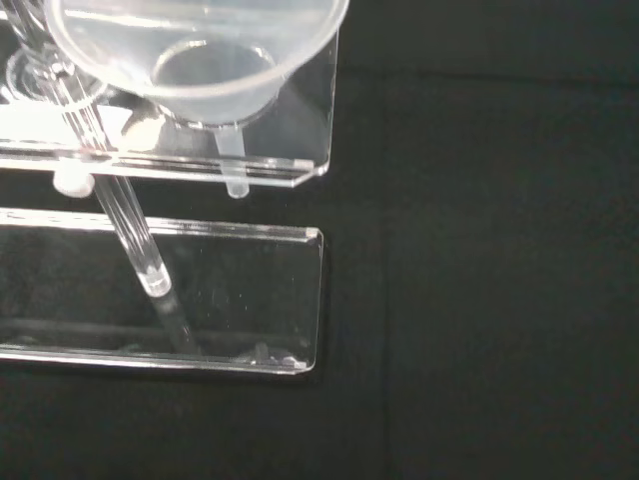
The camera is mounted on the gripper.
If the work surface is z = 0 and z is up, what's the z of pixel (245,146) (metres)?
Relative to the work surface, the height of pixel (245,146) is 0.185m.
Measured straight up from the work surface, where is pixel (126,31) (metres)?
Pixel (126,31) is 0.204m above the work surface.
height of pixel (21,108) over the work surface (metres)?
Relative to the work surface, the height of pixel (21,108) is 0.184m.
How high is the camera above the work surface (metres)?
The lens's height over the work surface is 0.347m.
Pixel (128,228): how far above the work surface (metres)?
Pixel (128,228) is 0.084m above the work surface.
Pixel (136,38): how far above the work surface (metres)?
Relative to the work surface, the height of pixel (136,38) is 0.200m.
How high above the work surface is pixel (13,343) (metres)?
Pixel (13,343) is 0.000m above the work surface.
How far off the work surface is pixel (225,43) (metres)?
Measured up from the work surface, pixel (225,43) is at 0.188m.
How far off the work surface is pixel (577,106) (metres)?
Relative to the work surface, the height of pixel (577,106) is 0.000m.
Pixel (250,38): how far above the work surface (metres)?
Pixel (250,38) is 0.190m above the work surface.
